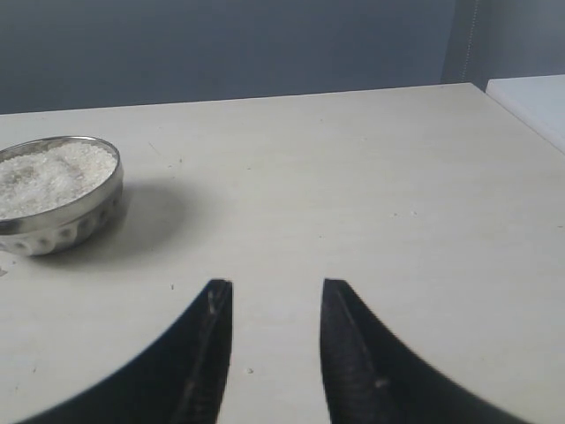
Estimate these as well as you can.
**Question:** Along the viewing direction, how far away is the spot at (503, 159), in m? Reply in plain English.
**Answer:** The range from the camera to the spot at (503, 159) is 0.513 m.

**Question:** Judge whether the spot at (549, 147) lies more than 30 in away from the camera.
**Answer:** Nope

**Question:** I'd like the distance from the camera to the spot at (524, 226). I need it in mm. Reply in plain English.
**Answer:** The spot at (524, 226) is at a depth of 414 mm.

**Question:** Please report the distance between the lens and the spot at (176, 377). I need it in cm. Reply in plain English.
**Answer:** The spot at (176, 377) has a depth from the camera of 7.1 cm.

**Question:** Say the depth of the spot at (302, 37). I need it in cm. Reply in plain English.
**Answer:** From the lens, the spot at (302, 37) is about 91.6 cm away.

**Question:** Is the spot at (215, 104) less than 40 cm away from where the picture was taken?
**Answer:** Nope

